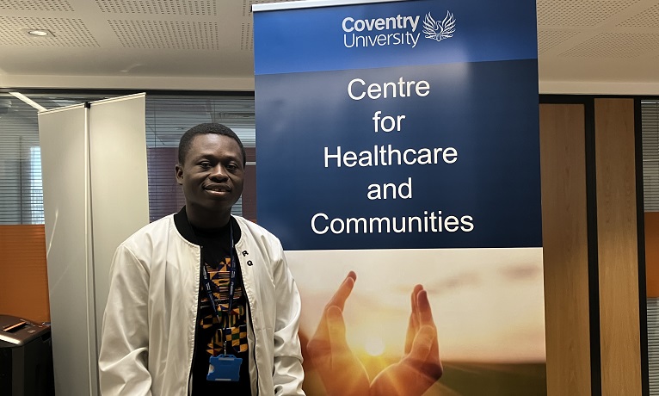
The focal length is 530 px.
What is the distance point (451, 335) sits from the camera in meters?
1.70

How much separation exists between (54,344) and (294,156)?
2191mm

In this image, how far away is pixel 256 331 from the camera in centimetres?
156

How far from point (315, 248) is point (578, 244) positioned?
2.92 m

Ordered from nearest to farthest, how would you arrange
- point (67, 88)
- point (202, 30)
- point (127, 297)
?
1. point (127, 297)
2. point (202, 30)
3. point (67, 88)

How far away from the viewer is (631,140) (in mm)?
4027

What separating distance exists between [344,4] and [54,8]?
5.29ft

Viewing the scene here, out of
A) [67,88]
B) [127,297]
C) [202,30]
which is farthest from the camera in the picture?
[67,88]

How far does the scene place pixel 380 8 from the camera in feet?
5.74

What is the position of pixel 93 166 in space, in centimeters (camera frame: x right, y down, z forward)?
(-133, -18, 297)

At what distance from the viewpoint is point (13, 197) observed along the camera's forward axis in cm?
371

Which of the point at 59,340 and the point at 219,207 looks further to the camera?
the point at 59,340

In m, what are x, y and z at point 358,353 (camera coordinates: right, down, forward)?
(0.09, 0.51, 1.72)

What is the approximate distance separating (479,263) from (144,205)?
191cm

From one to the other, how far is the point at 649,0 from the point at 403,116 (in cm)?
174

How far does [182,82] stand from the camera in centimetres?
380

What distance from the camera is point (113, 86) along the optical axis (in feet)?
12.2

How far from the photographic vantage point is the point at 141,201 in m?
2.88

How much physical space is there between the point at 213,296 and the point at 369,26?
997 mm

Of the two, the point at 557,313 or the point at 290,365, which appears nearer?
the point at 290,365

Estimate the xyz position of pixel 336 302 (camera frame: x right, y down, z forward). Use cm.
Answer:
(2, 34, 174)

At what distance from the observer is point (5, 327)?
9.92ft
